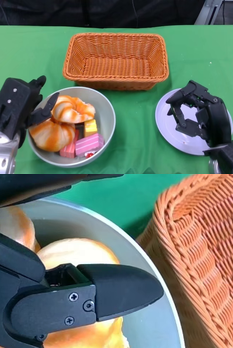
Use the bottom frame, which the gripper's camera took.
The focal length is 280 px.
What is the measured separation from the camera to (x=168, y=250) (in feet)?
0.738

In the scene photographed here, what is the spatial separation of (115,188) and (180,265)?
0.132m

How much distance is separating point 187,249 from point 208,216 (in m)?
0.058

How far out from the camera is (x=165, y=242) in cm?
22.4

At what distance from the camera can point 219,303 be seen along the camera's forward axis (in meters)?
0.371

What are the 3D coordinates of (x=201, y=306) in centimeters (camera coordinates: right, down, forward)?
(7.0, 3.8, 23.4)

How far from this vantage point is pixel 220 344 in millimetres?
238

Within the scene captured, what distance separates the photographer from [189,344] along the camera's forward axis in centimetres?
29.1

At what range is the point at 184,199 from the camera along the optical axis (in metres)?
0.261

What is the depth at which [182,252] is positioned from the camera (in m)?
0.228

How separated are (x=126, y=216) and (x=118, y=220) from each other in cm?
1.4

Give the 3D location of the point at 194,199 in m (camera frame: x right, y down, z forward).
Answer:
(0.089, -0.071, 0.320)

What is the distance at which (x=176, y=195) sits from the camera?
242 millimetres

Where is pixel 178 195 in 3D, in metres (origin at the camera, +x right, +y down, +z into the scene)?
(0.054, -0.058, 0.244)

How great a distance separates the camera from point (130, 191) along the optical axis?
0.325m
